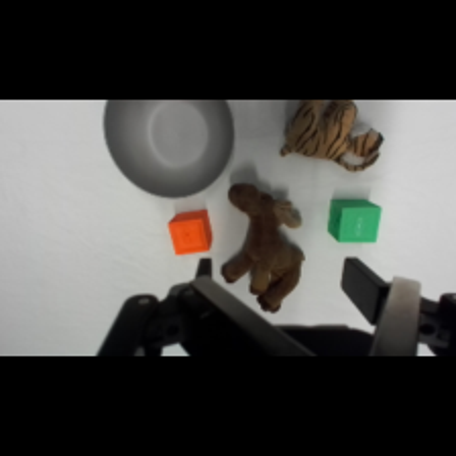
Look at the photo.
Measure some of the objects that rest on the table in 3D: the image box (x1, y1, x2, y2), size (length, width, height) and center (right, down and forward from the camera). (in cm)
tiger plush toy: [281, 100, 385, 171], [12.2, 7.7, 7.5], [14.3, -12.7, 33.9] cm
green cube: [328, 200, 383, 242], [6.4, 5.8, 5.2], [19.2, -1.5, 38.5] cm
brown plush moose: [222, 185, 305, 314], [21.2, 12.7, 6.6], [6.0, 3.8, 40.2] cm
orange cube: [169, 210, 212, 254], [6.0, 5.9, 5.1], [-5.6, 0.3, 40.6] cm

